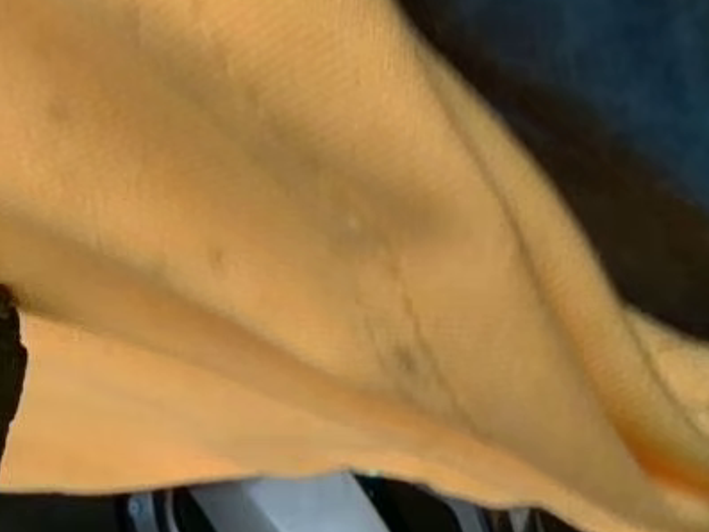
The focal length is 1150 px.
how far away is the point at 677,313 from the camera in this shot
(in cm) 11.1 centimeters
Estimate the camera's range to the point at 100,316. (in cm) 12.1 centimeters
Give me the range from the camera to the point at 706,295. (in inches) 4.3 inches
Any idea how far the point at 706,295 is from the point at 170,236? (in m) 0.051 meters
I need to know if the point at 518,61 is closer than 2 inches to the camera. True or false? False
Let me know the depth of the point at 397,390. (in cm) 10.4 centimeters
